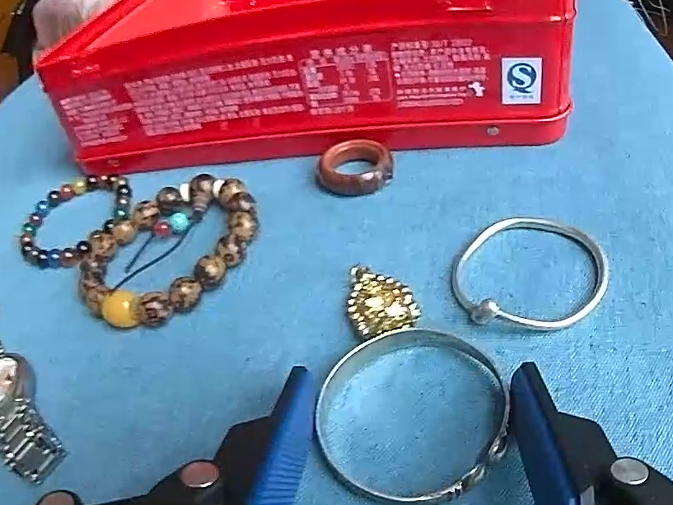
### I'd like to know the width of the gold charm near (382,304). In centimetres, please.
~1.9 cm

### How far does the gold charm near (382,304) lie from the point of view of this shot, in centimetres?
~14.5 cm

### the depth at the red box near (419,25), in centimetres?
~16.5 cm

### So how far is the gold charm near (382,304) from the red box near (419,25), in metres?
~0.097 m

